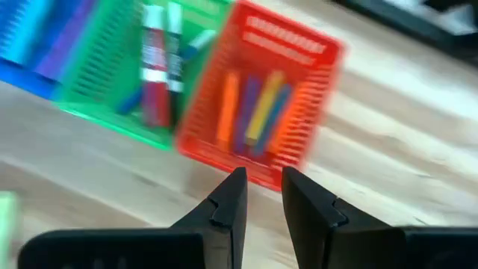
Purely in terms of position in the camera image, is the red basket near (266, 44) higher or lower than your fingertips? higher
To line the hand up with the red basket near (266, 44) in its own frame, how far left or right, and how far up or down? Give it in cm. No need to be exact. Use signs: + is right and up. [1, 6]
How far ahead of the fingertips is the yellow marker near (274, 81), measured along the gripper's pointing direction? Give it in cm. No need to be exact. 18
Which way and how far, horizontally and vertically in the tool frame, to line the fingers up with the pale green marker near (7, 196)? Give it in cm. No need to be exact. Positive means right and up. [-26, -9]
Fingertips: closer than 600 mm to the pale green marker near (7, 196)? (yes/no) yes
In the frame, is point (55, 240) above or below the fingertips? below
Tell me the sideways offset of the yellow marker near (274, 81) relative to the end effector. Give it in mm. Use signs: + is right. 23
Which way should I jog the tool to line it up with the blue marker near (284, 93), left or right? right
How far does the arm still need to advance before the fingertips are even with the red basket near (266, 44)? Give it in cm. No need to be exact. 19
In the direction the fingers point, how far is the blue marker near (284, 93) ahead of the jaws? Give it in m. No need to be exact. 0.18
